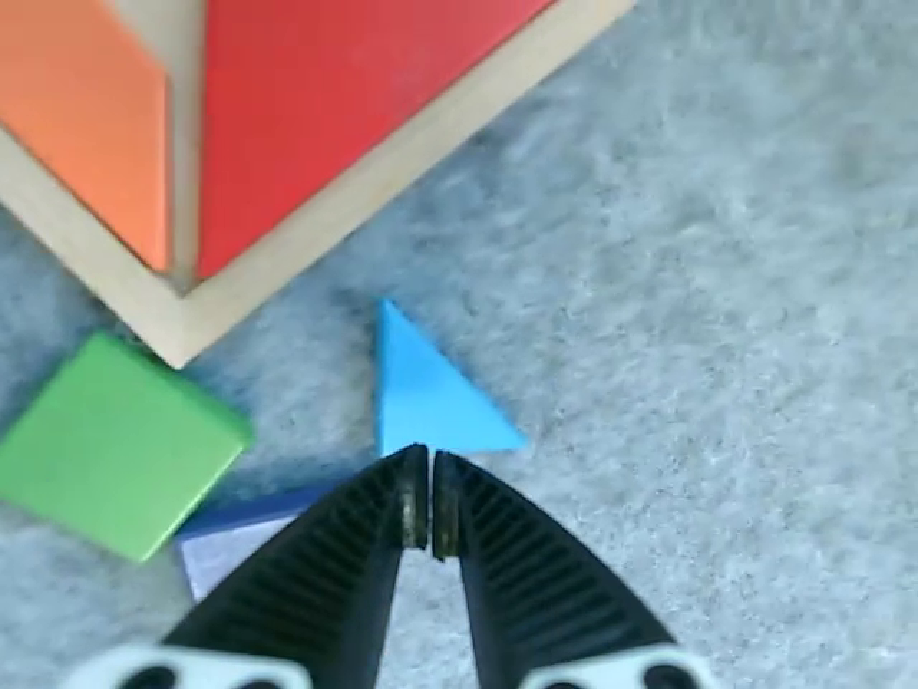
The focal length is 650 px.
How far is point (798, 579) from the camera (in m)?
0.194
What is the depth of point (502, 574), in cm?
9.4
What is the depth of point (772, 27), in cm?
14.5
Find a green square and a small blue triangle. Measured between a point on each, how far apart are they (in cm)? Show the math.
Green square: at (119, 445), depth: about 12.2 cm
Small blue triangle: at (428, 405), depth: about 13.8 cm
Offset in the image plane: about 5.7 cm
Depth offset = 13.8 - 12.2 = 1.6 cm
Straight-line distance = sqrt(offset in the image plane^2 + depth offset^2) = sqrt(5.7^2 + 1.6^2) = 5.9 cm
